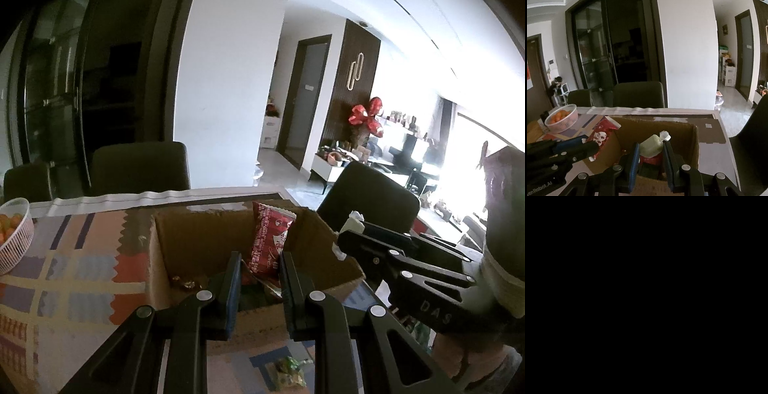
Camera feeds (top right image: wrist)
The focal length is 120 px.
Question: Need depth of the pale green wrapped snack at (652, 146) from the camera. Reply in plain English.
Answer: The pale green wrapped snack at (652, 146) sits 11.3 centimeters from the camera.

Question: Tell me the distance from the viewpoint to the red packet at (600, 134). Reply in plain English.
Answer: The distance from the camera to the red packet at (600, 134) comes out to 14.1 centimeters.

Question: Could you figure out which of the point at (637, 50) and the point at (618, 84) is farther away? Reply in plain English.
Answer: Of the pair the point at (637, 50) and the point at (618, 84), the one farther out is the point at (637, 50).

